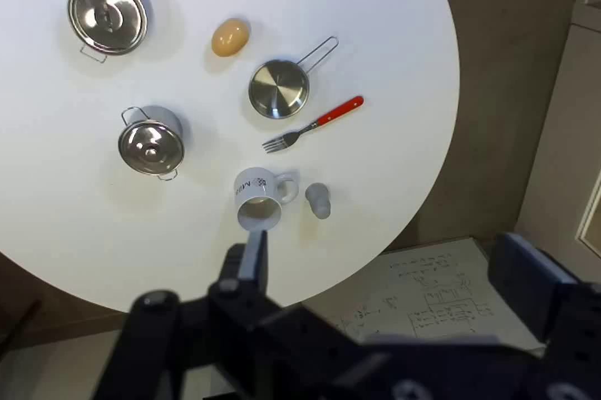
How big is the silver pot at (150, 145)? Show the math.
Actual span ~ 11.2 cm
Edge pixels: (147, 174), (156, 106)
Span in pixels = sqrt((156 - 147)**2 + (174 - 106)**2) = 69 px
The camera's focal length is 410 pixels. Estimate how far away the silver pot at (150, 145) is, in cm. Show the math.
Distance = focal length * actual span / span in pixels = 410 * 11.2 / 69 = 66.6 cm
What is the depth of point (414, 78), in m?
0.70
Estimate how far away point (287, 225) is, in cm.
82.8
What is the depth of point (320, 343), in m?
0.09
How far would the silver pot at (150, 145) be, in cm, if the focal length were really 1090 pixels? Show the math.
Distance = focal length * actual span / span in pixels = 1090 * 11.2 / 69 = 176.9 cm
